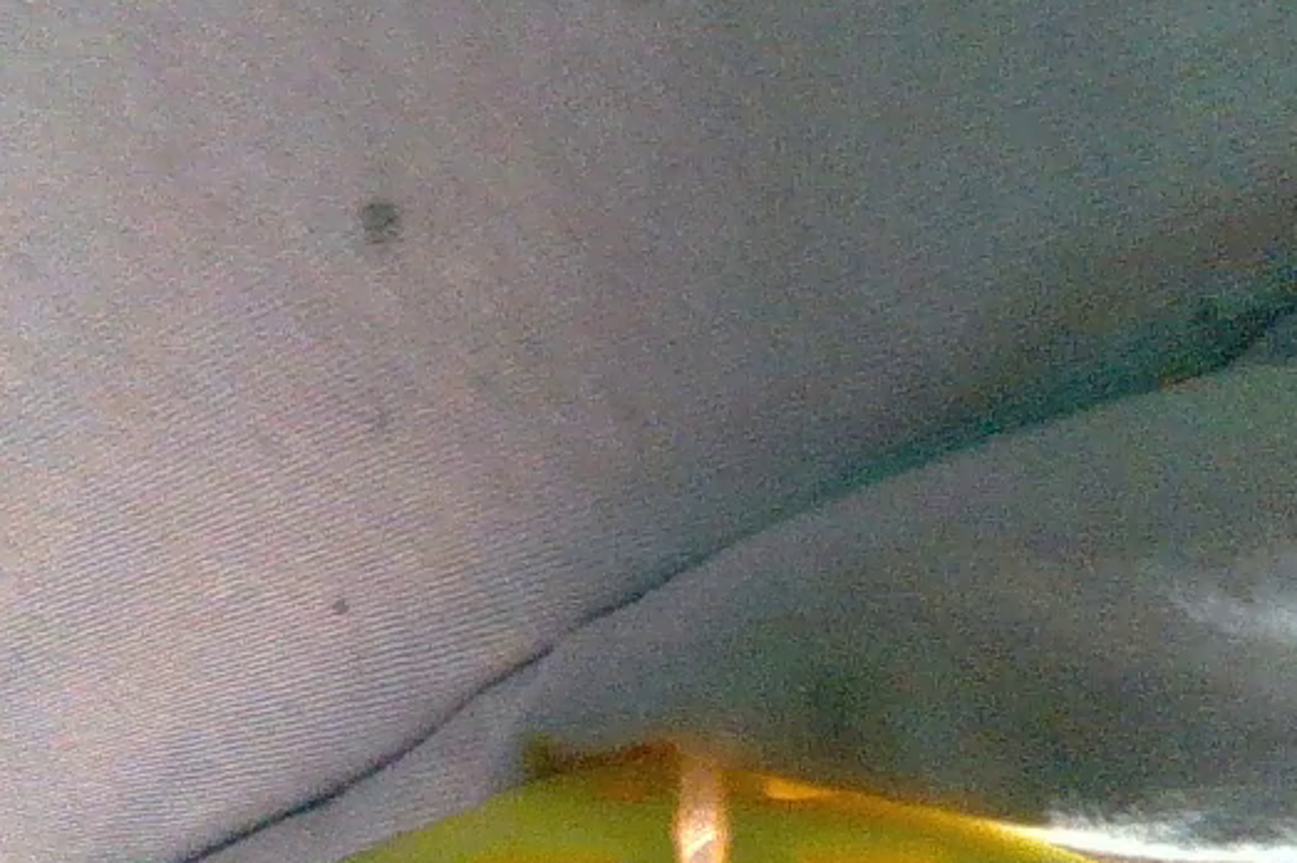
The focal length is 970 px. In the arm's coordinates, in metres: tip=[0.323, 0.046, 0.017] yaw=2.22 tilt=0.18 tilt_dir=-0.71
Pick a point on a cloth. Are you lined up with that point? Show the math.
Cloth: pixel (460, 246)
Going straight down, the gripper lands at: (709, 739)
Gap right in the image: about -0.019 m
Gap up in the image: about 0.052 m
Image right, in the arm's axes = (cos(yaw), sin(yaw)) = (cos(2.22), sin(2.22)) = (-0.605, 0.797)
Image up, in the arm's axes = (-sin(yaw), cos(yaw)) = (-0.797, -0.605)
Move = gap right * image right + gap up * image up = -0.019 * (-0.605, 0.797) + 0.052 * (-0.797, -0.605) = (-0.030, -0.047) m
Target = tip + move = (0.323, 0.046) + (-0.030, -0.047) = (0.293, -0.001) m
Length of the move = sqrt((-0.030)^2 + (-0.047)^2) = 0.056 m
Lined up (within 0.02 m)? 0.056 >= 0.02, so no
